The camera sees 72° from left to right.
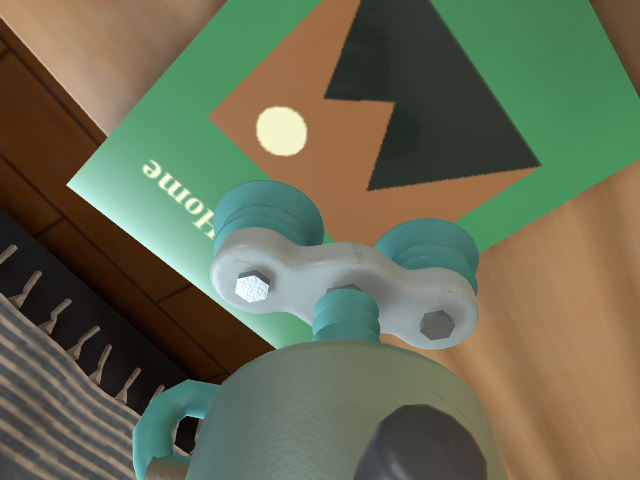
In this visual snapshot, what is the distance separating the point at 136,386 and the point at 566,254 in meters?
0.787

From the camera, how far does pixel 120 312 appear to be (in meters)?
0.890

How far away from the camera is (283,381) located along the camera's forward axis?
6.3 centimetres

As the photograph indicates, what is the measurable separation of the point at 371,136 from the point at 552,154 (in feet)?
0.235

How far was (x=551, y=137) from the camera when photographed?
171mm

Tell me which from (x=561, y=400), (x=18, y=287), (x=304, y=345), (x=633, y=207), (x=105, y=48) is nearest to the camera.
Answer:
(x=304, y=345)

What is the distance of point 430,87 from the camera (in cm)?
16.3

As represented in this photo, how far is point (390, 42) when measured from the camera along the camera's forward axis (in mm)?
156

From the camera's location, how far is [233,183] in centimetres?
18.9

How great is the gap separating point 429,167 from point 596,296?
5.29 inches

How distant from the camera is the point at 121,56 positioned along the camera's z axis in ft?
0.606

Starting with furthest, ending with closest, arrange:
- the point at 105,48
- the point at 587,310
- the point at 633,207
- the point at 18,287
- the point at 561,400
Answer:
the point at 18,287 → the point at 561,400 → the point at 587,310 → the point at 633,207 → the point at 105,48

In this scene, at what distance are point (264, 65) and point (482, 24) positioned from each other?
77mm

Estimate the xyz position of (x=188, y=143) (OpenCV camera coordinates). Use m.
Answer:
(-0.054, -0.039, 0.181)

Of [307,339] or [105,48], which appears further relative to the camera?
[307,339]

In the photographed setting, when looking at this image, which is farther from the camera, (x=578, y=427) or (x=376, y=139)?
(x=578, y=427)

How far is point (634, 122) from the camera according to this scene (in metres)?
0.166

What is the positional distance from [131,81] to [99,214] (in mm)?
648

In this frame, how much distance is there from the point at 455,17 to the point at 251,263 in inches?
4.38

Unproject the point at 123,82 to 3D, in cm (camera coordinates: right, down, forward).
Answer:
(-8.4, -6.8, 19.0)

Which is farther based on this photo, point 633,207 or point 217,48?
point 633,207

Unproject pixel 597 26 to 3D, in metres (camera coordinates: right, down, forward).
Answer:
(0.094, -0.072, 0.150)

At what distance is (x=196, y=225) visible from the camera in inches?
7.96
